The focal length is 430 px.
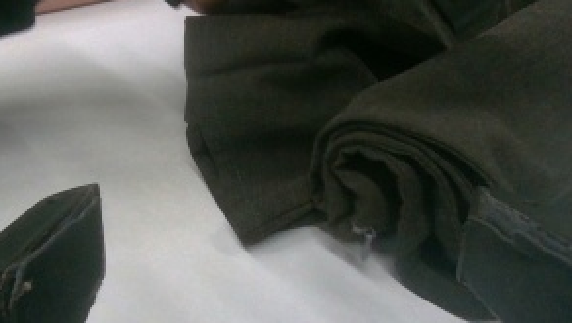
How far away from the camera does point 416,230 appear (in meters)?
0.180

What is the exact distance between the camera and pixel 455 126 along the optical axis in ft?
0.544

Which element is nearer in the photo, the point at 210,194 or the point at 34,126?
the point at 210,194

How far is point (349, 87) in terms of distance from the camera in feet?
0.708

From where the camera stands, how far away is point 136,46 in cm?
37.6

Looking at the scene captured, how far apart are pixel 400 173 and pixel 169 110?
0.618ft

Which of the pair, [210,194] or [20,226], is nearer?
[20,226]

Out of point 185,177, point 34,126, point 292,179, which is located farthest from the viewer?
point 34,126

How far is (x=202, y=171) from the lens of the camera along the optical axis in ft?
0.776

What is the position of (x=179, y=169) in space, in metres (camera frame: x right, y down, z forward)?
(-0.064, 0.005, 0.249)

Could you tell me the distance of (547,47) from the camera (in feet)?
0.652

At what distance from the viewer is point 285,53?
209 mm

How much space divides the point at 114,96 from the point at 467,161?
24.5 cm

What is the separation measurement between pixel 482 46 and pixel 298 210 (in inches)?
4.26

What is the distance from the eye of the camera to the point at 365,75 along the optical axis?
217 millimetres

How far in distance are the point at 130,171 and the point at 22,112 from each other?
0.105 meters

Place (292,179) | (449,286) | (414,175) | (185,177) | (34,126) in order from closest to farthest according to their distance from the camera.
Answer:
(414,175), (449,286), (292,179), (185,177), (34,126)

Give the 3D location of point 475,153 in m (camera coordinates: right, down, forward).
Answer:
(0.066, -0.003, 0.159)

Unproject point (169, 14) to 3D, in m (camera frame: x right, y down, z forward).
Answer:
(-0.123, -0.154, 0.442)

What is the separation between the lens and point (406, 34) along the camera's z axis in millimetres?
216

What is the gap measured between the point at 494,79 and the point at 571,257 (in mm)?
138

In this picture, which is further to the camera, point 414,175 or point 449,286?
point 449,286

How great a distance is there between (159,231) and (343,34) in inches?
5.19
